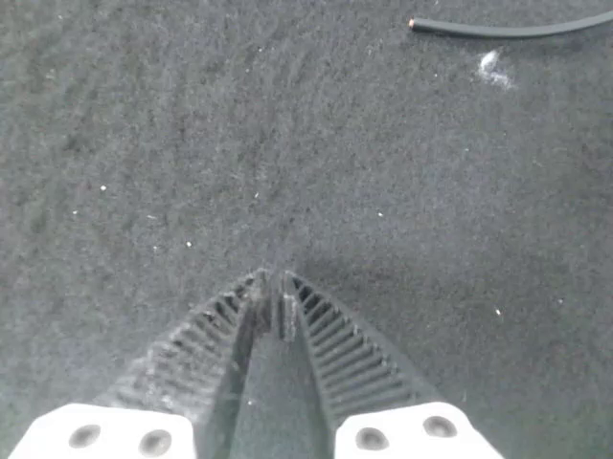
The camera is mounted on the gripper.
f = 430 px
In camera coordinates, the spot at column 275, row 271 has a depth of 13.8 cm.
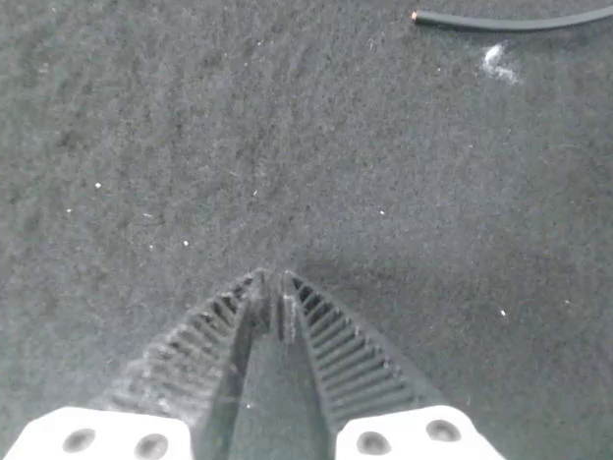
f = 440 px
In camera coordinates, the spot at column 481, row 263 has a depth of 13.8 cm.
